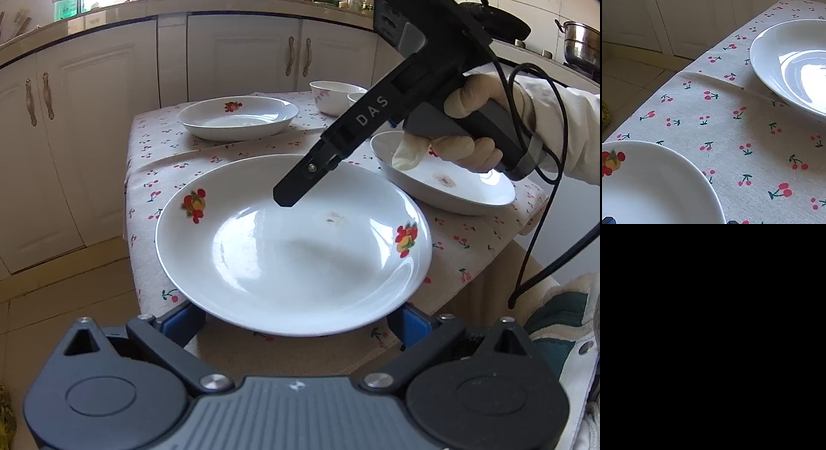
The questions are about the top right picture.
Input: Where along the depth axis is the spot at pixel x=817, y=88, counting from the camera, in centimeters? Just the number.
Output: 24.7
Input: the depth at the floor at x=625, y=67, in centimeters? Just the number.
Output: 141.8
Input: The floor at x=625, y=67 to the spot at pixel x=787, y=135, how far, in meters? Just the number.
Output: 1.368
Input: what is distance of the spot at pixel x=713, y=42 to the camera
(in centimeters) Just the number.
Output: 100.1
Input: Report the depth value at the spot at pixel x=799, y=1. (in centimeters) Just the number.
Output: 41.8
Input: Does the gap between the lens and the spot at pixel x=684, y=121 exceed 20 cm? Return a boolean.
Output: True
